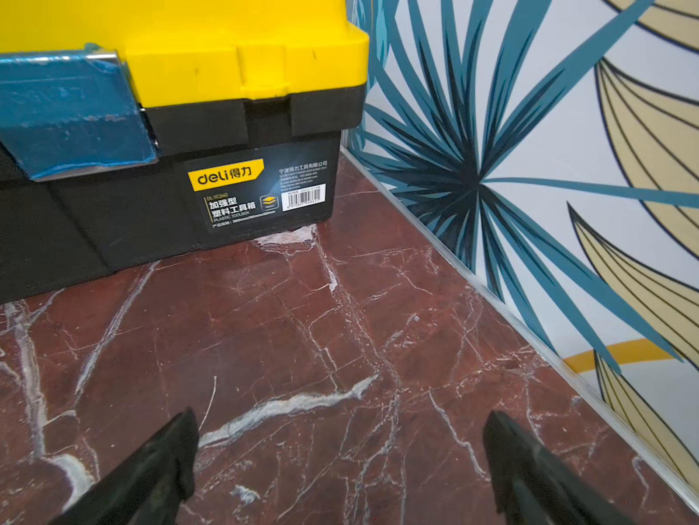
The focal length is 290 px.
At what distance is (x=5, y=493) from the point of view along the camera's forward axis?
0.503 feet

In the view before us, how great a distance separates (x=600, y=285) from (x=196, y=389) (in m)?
0.309

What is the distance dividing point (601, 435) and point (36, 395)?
37.2cm

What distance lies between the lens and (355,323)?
9.43 inches

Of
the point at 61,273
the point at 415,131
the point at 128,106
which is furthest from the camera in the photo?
the point at 415,131

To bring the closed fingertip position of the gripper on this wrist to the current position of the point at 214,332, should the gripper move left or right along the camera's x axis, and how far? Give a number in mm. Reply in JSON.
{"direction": "left", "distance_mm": 98}

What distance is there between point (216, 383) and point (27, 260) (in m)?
0.154

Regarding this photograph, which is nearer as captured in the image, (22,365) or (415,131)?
(22,365)

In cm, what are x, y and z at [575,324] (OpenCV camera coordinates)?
(19.7, 5.1, 26.7)

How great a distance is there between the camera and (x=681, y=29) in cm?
16.1

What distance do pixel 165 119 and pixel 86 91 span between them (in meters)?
0.035

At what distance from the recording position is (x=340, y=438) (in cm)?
18.8

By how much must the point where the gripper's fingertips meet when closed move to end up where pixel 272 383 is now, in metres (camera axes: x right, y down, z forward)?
(-0.049, 0.029, 0.109)

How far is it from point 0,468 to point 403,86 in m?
0.438

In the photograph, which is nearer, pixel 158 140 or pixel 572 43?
pixel 158 140

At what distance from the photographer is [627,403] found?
0.834 ft

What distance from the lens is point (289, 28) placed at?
172mm

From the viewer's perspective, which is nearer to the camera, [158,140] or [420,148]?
[158,140]

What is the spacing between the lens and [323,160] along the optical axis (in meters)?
0.248

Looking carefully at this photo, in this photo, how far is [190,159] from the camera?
0.652 ft

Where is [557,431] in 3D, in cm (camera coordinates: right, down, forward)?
(13.9, 10.6, 20.5)

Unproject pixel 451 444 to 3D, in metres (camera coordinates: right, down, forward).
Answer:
(0.064, 0.108, 0.193)

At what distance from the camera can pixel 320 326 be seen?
235 mm

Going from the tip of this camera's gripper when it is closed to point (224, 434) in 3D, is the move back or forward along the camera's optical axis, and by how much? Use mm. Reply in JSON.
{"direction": "forward", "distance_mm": 87}

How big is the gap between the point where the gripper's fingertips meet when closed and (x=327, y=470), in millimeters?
106

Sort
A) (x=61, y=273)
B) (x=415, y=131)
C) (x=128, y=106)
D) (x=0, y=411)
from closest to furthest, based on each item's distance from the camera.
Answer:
(x=128, y=106) → (x=0, y=411) → (x=61, y=273) → (x=415, y=131)

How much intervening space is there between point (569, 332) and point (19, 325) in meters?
0.446
